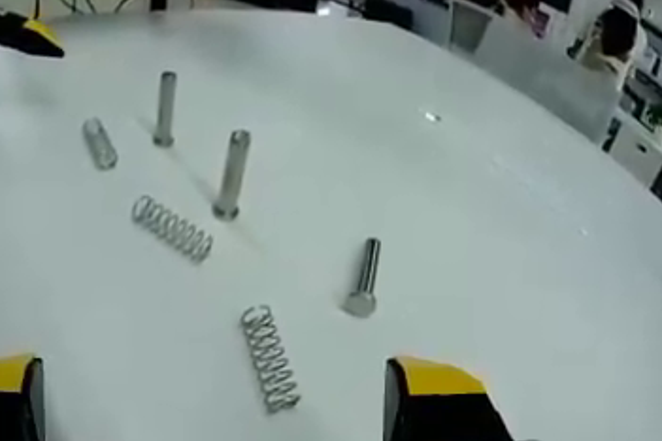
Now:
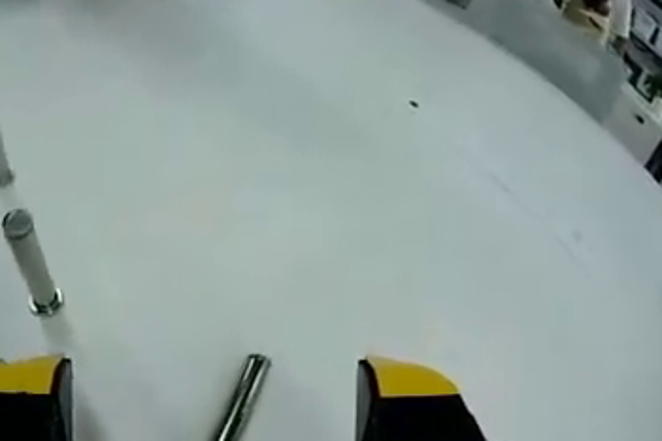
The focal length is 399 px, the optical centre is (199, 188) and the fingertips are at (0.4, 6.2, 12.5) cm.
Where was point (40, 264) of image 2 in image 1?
[240, 171]
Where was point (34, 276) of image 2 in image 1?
[234, 180]
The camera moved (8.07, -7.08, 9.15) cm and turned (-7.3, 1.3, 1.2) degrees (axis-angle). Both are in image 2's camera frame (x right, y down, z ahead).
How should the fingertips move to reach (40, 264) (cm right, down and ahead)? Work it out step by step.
Same point in image 1: (240, 171)
Lens distortion: small
Corrected for the turn = (240, 171) rotated by (7.3, -1.3, -1.2) degrees = (230, 119)
Disparity in x = 230 − 40 = 190 px
Pixels from centre = 230 − 199 = 31 px
Depth = (focal length × move right − pixels from centre × move ahead) / disparity = (399 × 8.07 − 31 × 9.15) / 190 = (3219.93 − 283.65) / 190 = 2936.28 / 190 = 15.5 cm
Right of the camera ≈ -6.6 cm
Down from the camera ≈ 3.2 cm
From the fingertips = (right, down, depth) − fingertips = (-6.6, 3.2, 15.5) − (0.4, 6.2, 12.5) = (-7.0, -3.0, 3.0) cm
Between the fingers? no
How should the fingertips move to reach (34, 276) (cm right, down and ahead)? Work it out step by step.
Same point in image 1: (234, 180)
Lens distortion: large, but it has little effect on this depth
Corrected for the turn = (234, 180) rotated by (7.3, -1.3, -1.2) degrees = (224, 128)
Disparity in x = 224 − 34 = 190 px
Pixels from centre = 224 − 199 = 25 px
Depth = (focal length × move right − pixels from centre × move ahead) / disparity = (399 × 8.07 − 25 × 9.15) / 190 = (3219.93 − 228.75) / 190 = 2991.18 / 190 = 15.7 cm
Right of the camera ≈ -7.0 cm
Down from the camera ≈ 3.8 cm
From the fingertips = (right, down, depth) − fingertips = (-7.0, 3.8, 15.7) − (0.4, 6.2, 12.5) = (-7.4, -2.4, 3.2) cm
Between the fingers? no
